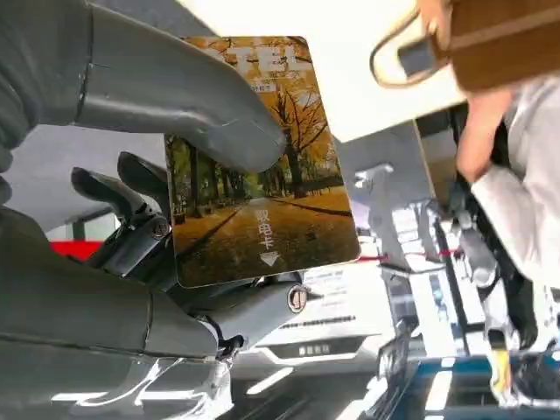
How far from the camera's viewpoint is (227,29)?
32.7cm

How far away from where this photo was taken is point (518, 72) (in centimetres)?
21.5

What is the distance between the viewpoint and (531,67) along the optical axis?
214 mm

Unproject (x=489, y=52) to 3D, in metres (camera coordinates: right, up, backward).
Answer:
(0.119, 0.090, -0.218)

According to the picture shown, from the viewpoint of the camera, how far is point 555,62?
21.1 cm

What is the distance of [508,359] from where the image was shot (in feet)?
5.60

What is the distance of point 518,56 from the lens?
21.5cm

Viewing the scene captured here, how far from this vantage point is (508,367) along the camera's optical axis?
1706 millimetres

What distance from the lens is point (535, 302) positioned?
1644 mm
